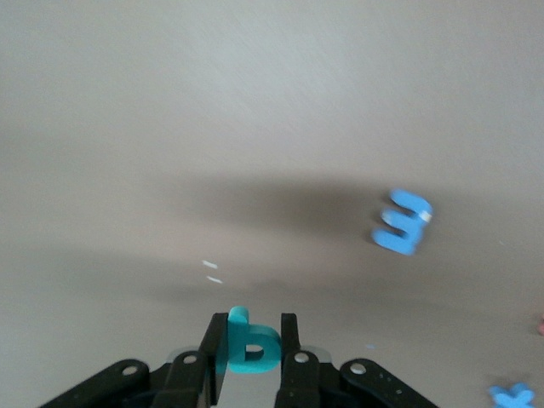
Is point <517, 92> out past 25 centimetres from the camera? no
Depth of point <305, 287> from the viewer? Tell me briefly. 22.2 centimetres or so.
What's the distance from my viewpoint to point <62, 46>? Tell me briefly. Roughly 20.0 centimetres from the viewpoint.
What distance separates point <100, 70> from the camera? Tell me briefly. Around 20.1 centimetres.
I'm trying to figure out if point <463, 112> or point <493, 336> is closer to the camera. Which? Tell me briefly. The closer one is point <463, 112>.
